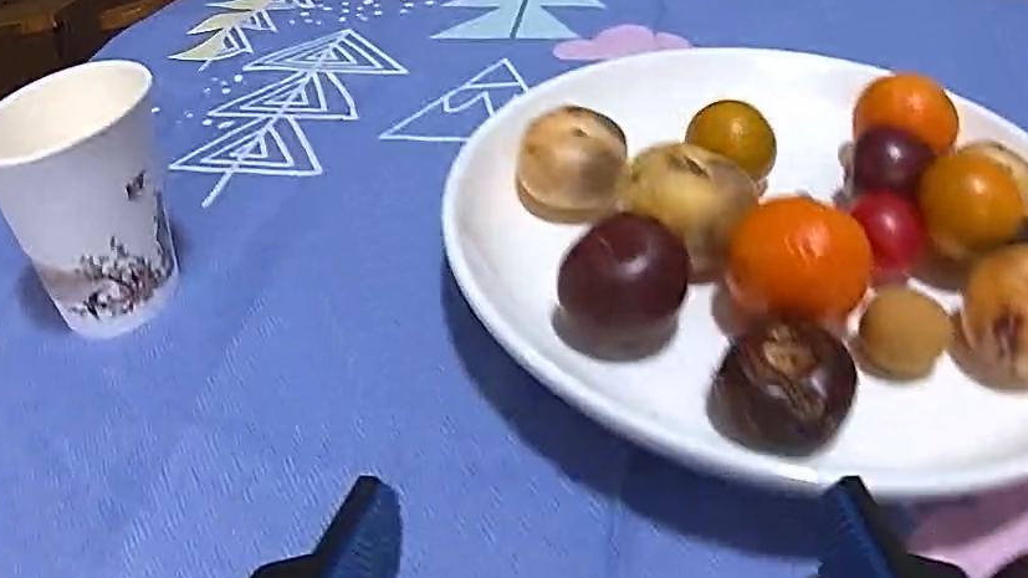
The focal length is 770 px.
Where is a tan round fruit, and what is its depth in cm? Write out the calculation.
Pixel: (905, 330)
Edge pixels: (884, 376), (920, 291)
Size in pixels = sqrt((920 - 884)^2 + (376 - 291)^2) = 92 px
Physical size: about 2.8 cm
Distance from the camera = focal length * physical size / size in pixels = 770 * 2.8 / 92 = 23.4 cm
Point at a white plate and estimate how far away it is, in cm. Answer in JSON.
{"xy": [940, 436], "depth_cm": 21.2}
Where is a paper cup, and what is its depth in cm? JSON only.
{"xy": [70, 162], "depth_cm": 19.0}
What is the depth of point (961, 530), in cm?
19.6
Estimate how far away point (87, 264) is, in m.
0.217
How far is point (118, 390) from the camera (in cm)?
21.9
